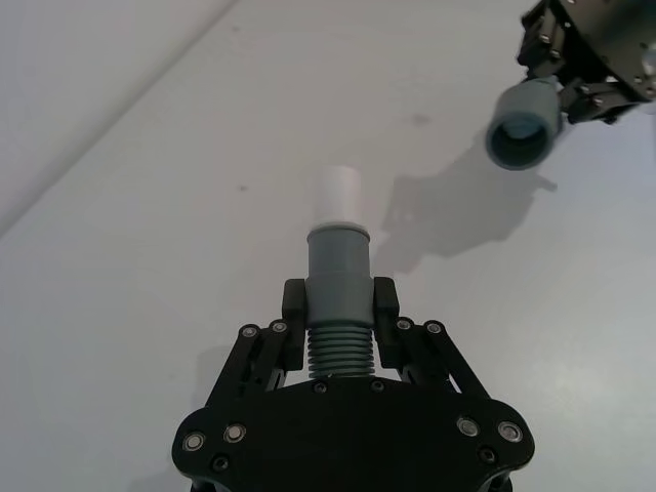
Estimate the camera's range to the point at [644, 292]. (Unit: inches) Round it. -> about 12 inches
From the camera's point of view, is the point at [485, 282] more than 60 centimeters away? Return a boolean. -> false
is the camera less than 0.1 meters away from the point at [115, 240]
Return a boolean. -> false
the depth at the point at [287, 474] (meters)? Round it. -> about 0.10 meters
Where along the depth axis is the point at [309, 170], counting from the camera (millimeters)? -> about 359 millimeters
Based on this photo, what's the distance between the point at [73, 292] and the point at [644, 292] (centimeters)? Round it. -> about 41 centimeters
